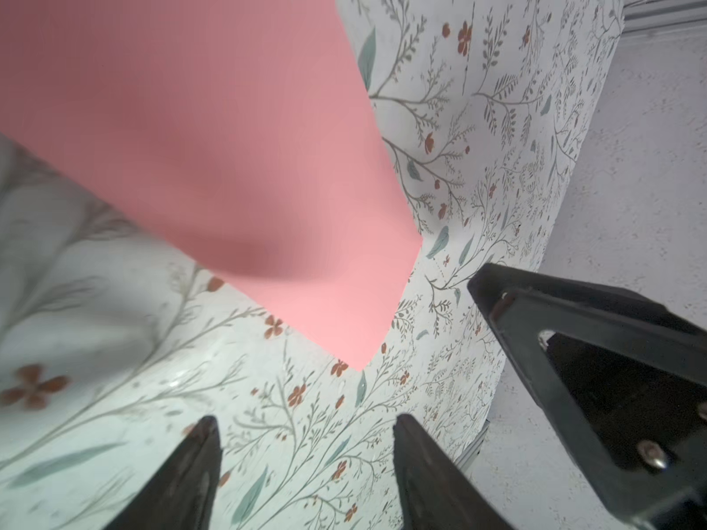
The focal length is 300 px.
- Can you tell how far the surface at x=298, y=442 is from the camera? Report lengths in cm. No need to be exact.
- Approx. 18 centimeters
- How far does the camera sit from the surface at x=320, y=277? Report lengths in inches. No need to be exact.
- Approx. 6 inches
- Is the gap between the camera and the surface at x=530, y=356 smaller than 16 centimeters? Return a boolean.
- True
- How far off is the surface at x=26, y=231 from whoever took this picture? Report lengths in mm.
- Approx. 62 millimeters
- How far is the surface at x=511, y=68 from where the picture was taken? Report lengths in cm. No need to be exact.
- Approx. 26 centimeters
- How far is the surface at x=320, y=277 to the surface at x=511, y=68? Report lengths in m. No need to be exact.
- Approx. 0.23 meters
